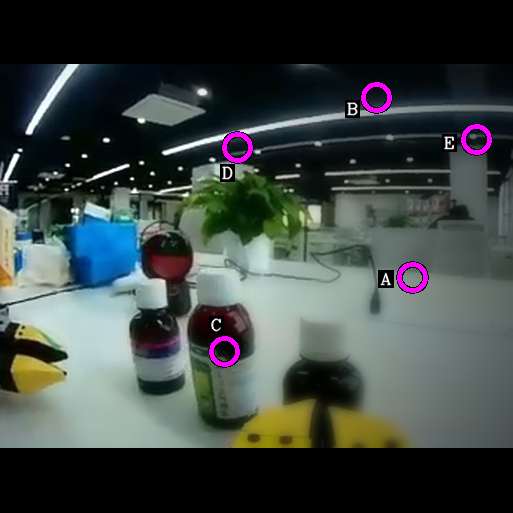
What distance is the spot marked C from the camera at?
20.3 cm.
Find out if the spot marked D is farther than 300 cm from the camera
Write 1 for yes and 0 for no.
1
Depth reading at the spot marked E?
402.5 cm.
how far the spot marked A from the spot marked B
358.9 cm.
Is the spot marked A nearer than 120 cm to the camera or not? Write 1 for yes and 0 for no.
1
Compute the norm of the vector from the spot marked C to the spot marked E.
562.6 cm.
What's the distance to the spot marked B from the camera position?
350.3 cm.
